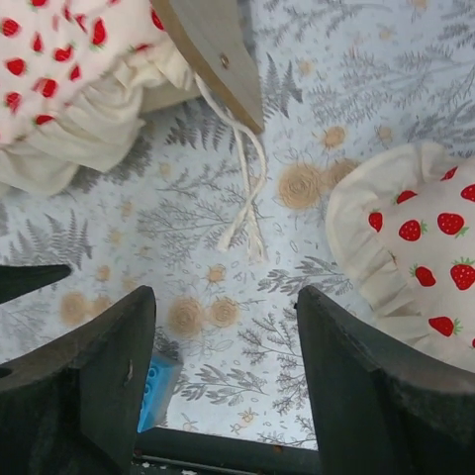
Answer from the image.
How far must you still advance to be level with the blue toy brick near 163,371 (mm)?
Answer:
Approx. 79 mm.
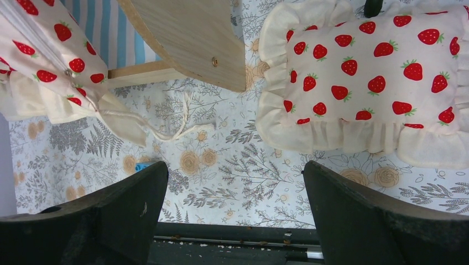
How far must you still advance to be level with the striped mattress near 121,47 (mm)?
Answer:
Approx. 251 mm.
